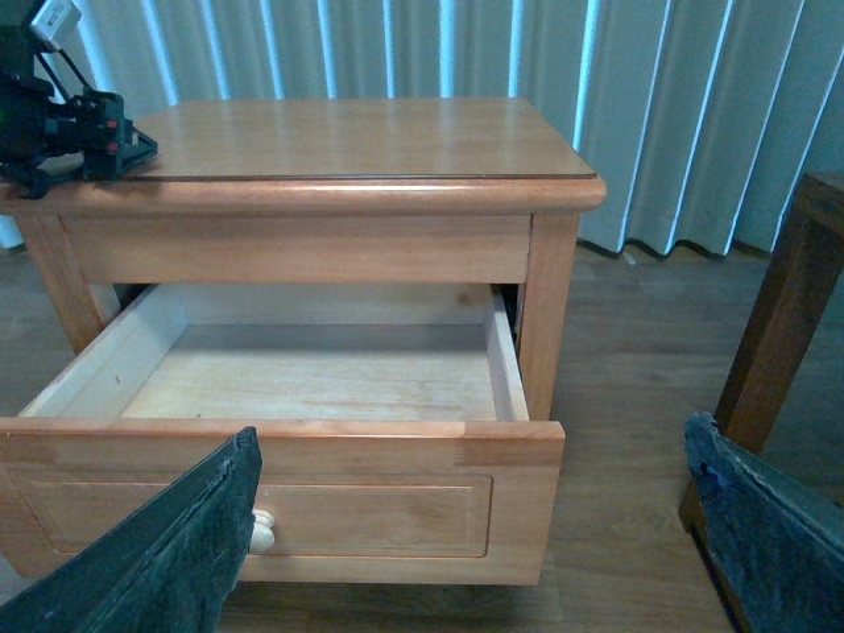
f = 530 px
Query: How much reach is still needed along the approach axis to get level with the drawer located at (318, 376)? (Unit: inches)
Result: 13.5 in.
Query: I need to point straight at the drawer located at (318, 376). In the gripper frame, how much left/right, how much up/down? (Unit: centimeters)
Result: 11.2 cm left, 23.3 cm down.
